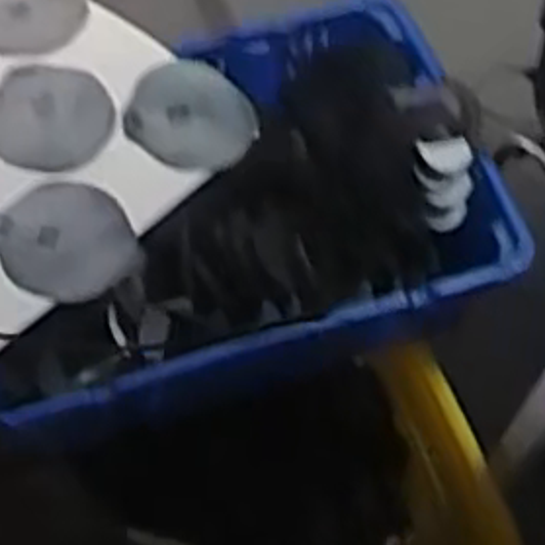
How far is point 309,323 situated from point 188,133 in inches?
11.42

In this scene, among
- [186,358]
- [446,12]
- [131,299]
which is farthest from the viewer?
[446,12]

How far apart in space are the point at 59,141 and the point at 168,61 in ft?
0.559

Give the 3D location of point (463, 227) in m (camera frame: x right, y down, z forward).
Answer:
(0.221, -0.050, 1.348)

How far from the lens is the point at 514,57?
159.2cm

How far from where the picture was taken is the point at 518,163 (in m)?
1.566

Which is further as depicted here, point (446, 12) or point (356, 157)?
point (446, 12)

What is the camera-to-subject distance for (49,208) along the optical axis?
1.309 m

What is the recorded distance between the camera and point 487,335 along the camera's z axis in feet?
5.081

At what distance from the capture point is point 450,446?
55.65 inches

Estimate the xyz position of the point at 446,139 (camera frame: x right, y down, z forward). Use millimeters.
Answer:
(196, -148, 1328)

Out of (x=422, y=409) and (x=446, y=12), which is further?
(x=446, y=12)

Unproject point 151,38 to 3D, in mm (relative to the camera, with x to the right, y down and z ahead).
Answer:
(-149, -284, 1428)

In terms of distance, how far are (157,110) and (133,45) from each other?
0.320 ft

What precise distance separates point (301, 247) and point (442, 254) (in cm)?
16.8

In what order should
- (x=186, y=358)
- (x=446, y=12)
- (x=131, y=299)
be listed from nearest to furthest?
(x=186, y=358) → (x=131, y=299) → (x=446, y=12)

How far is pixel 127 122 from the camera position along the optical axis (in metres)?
1.372

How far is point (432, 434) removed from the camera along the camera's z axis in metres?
1.443

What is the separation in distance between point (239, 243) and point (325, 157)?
0.149 m

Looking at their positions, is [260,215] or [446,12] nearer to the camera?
[260,215]

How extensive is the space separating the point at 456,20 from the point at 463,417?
1.853 feet

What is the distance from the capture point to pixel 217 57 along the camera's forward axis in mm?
1417

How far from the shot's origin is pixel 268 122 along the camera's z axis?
1.448 m
